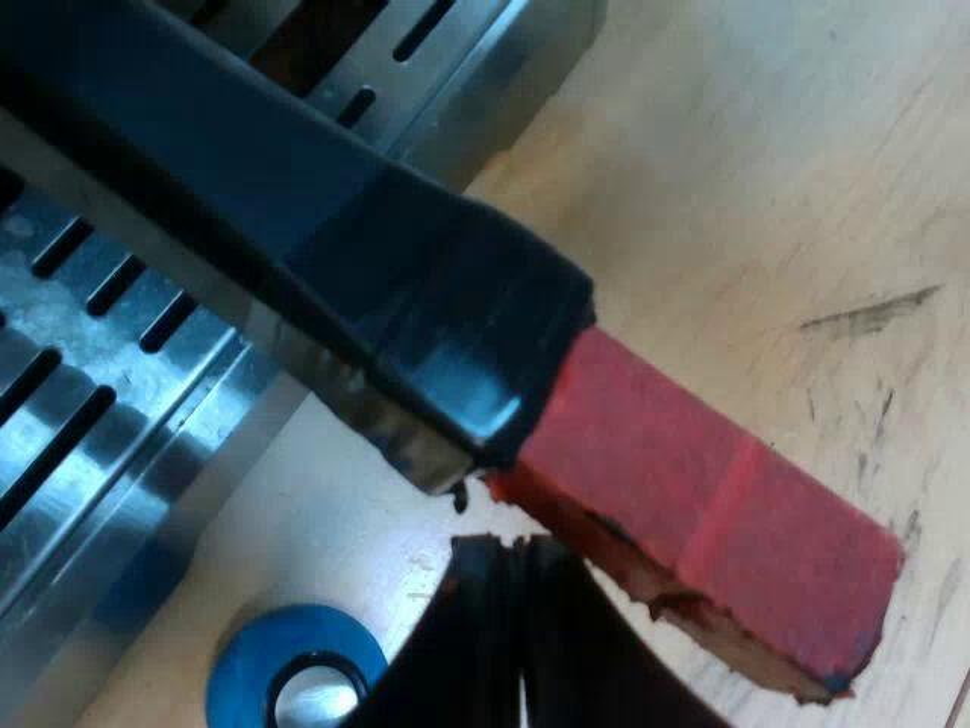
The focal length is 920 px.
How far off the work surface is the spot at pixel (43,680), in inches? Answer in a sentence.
Measured up from the work surface, the spot at pixel (43,680) is at 1.8 in.
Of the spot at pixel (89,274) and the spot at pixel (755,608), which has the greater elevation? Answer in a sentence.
Of the spot at pixel (89,274) and the spot at pixel (755,608), the spot at pixel (755,608) is higher.
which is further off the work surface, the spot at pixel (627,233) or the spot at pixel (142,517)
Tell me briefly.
The one that's higher is the spot at pixel (142,517).
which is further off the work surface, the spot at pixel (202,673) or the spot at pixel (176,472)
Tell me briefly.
The one that's higher is the spot at pixel (176,472).
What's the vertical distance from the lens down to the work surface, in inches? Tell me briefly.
The lens's height over the work surface is 11.5 in.
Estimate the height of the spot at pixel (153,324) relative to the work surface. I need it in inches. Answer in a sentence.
The spot at pixel (153,324) is 2.2 in above the work surface.
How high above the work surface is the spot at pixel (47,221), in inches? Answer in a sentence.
Relative to the work surface, the height of the spot at pixel (47,221) is 2.2 in.
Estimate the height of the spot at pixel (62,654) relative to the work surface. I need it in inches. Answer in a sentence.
Measured up from the work surface, the spot at pixel (62,654) is at 1.9 in.
